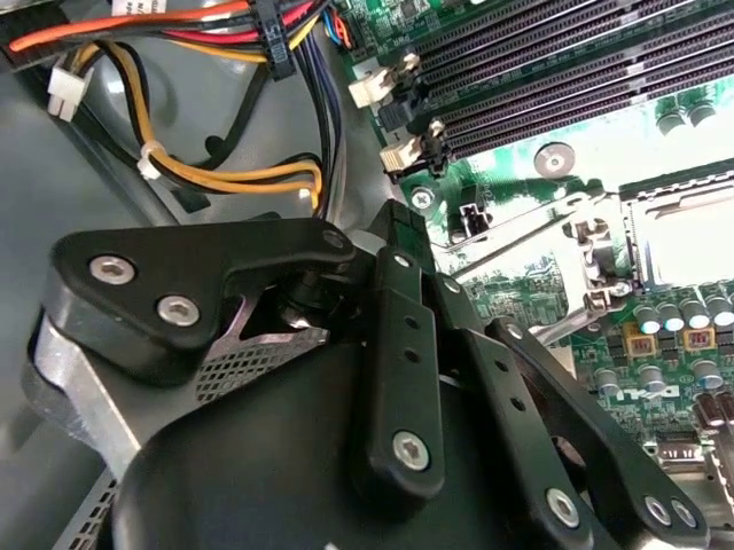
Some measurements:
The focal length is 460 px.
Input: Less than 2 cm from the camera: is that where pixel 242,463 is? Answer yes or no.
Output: No
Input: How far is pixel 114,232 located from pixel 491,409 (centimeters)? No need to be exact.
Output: 8 cm
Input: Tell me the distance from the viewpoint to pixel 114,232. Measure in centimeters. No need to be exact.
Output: 8 cm
